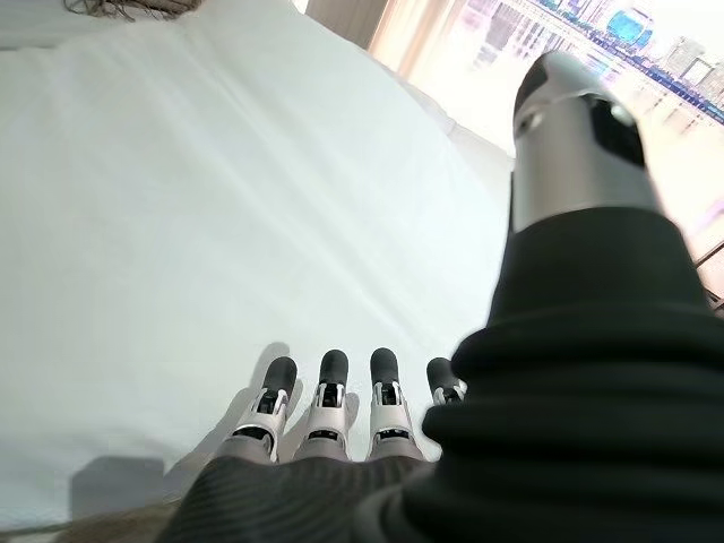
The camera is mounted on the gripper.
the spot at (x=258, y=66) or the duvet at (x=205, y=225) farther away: the spot at (x=258, y=66)
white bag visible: no
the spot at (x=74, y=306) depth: 21 cm
